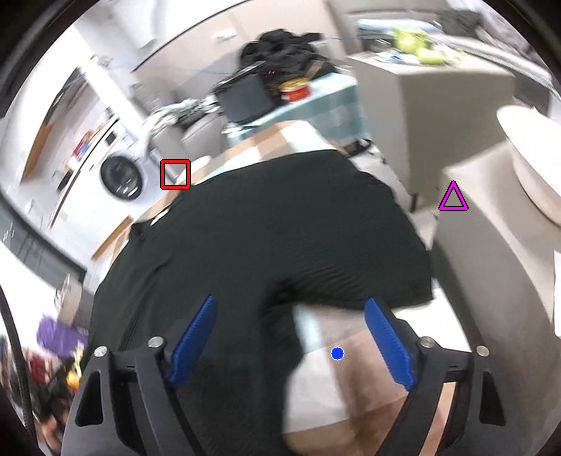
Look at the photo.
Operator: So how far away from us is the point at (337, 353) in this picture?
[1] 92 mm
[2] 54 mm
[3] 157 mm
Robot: 3
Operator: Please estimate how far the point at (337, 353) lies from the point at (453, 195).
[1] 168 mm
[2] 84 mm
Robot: 1
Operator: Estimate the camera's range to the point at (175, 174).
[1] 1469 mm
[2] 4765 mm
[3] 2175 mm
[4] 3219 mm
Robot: 1
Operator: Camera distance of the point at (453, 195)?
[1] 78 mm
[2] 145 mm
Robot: 2
